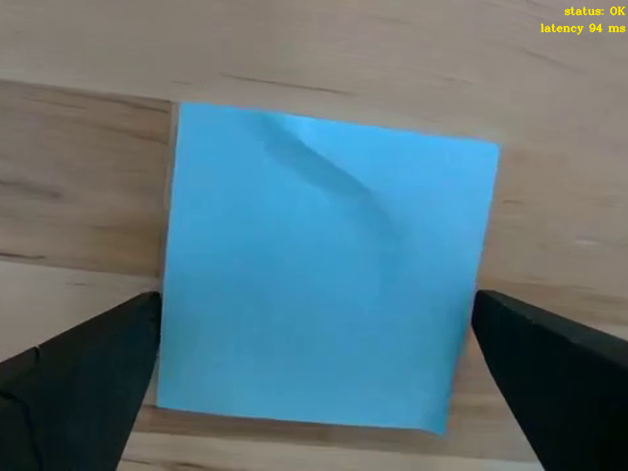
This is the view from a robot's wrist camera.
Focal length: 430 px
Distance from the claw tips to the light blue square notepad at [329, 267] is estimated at 0.013 meters.
